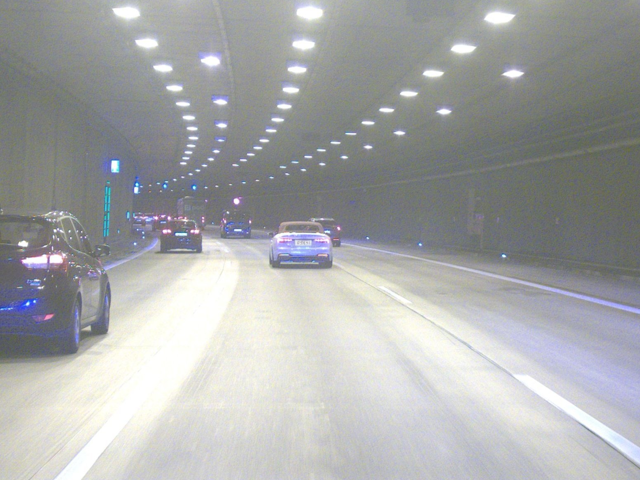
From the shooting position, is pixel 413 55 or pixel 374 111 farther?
pixel 374 111

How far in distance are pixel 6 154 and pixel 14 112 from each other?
48.5 inches

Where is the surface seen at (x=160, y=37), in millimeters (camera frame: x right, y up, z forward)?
(-3182, 4021, 28263)

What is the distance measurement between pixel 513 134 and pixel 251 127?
10996 millimetres

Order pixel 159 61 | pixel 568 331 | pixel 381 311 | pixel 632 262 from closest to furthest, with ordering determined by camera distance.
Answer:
1. pixel 568 331
2. pixel 381 311
3. pixel 159 61
4. pixel 632 262

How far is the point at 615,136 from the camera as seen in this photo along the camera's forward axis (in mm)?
41637

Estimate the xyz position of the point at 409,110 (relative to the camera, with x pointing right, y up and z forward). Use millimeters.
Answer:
(2916, 4148, 45723)

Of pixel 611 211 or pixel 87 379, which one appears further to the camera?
pixel 611 211

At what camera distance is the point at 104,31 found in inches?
1122

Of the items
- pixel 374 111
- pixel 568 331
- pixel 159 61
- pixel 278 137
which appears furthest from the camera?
pixel 278 137

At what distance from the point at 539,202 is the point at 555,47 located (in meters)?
24.2

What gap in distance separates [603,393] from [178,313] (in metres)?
10.9

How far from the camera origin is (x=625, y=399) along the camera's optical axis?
11956 millimetres

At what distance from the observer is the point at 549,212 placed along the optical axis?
50.4m

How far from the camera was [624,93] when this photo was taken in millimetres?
36943

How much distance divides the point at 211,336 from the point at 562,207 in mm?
31972

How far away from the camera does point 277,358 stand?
50.1ft

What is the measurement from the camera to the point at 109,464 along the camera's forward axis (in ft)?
28.9

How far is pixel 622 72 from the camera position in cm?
3141

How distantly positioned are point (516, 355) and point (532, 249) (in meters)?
37.6

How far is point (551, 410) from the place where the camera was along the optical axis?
11264 millimetres

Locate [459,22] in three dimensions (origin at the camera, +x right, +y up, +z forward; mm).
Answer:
(2477, 3834, 25093)
